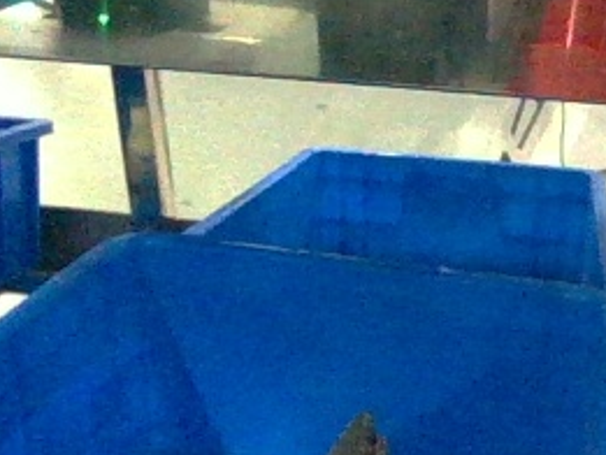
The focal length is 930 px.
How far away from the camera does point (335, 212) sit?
1.006 meters

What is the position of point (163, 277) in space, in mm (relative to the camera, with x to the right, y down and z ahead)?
(-88, 33, 625)

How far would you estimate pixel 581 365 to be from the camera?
0.555 meters

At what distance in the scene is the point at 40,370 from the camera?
0.535 m

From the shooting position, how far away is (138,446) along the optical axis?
2.140 feet

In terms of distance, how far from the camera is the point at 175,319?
2.082ft

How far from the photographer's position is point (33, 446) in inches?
21.06

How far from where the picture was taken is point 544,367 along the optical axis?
1.854ft

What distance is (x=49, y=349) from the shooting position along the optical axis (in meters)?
0.544

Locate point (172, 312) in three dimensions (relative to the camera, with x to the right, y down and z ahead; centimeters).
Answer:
(-8.4, 5.6, 63.3)

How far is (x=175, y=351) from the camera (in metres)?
0.644

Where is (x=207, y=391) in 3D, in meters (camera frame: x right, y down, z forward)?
(-0.063, 0.112, 0.649)
